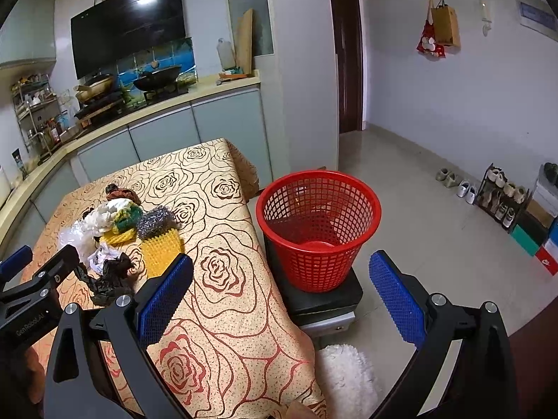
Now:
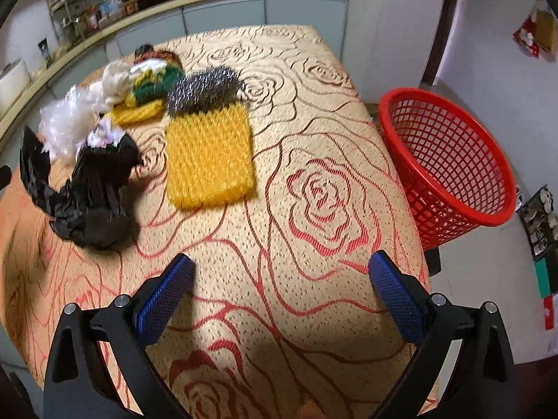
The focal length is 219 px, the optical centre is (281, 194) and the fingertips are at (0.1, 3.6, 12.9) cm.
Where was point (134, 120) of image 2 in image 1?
[120, 241]
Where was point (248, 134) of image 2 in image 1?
[179, 245]
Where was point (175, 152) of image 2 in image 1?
[148, 259]
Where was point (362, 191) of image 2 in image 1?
[236, 260]
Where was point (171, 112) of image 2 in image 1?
[140, 237]
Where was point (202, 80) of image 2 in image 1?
[152, 217]
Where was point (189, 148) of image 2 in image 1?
[154, 256]
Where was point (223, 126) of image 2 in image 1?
[167, 243]
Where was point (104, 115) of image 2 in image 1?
[100, 238]
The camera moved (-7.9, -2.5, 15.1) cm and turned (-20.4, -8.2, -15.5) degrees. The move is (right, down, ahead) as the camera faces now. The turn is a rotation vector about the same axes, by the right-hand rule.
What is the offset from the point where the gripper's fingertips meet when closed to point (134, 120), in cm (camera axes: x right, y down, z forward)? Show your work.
Same point in image 1: (120, 241)
Lens distortion: too large to triangulate
Estimated depth ≈ 17.9 cm
Right of the camera ≈ -15.1 cm
Down from the camera ≈ -7.6 cm
Offset = (right, down, depth) - fingertips = (-15.1, -7.6, 17.9) - (0.1, 3.6, 12.9) = (-15.2, -11.2, 5.0) cm
Is that point where the fingertips would close? no
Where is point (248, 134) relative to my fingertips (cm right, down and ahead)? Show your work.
Same point in image 1: (179, 245)
Lens distortion: too large to triangulate
Estimated depth ≈ 14.4 cm
Right of the camera ≈ -2.3 cm
Down from the camera ≈ -4.1 cm
Offset = (right, down, depth) - fingertips = (-2.3, -4.1, 14.4) - (0.1, 3.6, 12.9) = (-2.4, -7.7, 1.5) cm
Is that point where the fingertips would close? no
